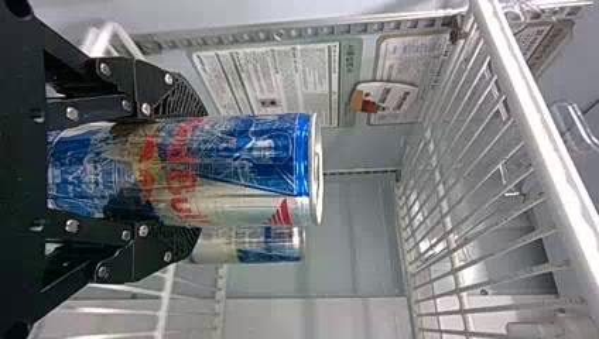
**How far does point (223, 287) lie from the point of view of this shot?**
45.6 centimetres, roughly.

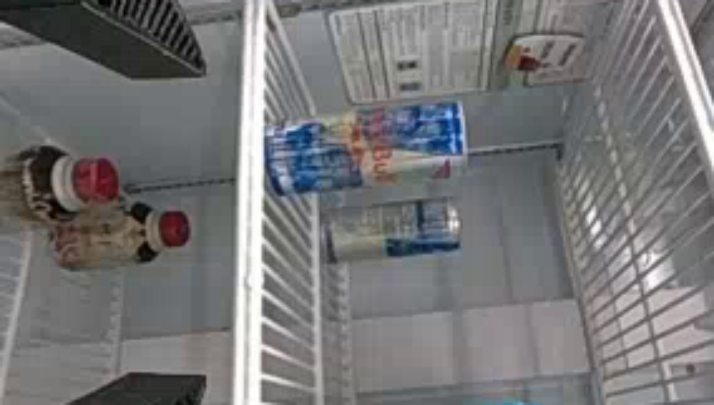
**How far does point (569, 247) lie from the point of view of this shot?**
63.4 centimetres, roughly.

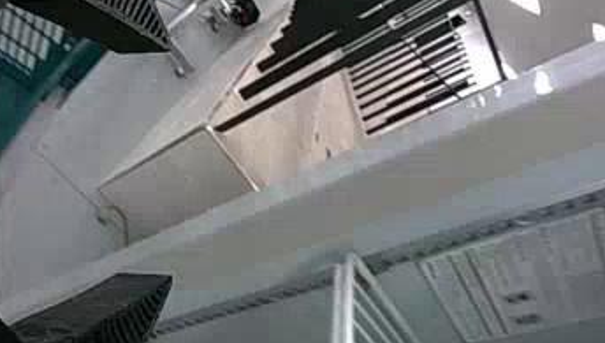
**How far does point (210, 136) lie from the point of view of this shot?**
116.3 centimetres, roughly.

